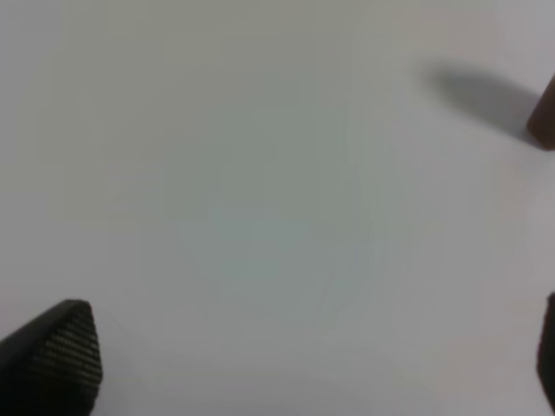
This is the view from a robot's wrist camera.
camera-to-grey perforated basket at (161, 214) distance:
not in this picture
bare white counter position in the image:
(261, 171)
camera-to-surface at (217, 167) distance:
398mm
depth reading for the surface at (207, 282):
334mm
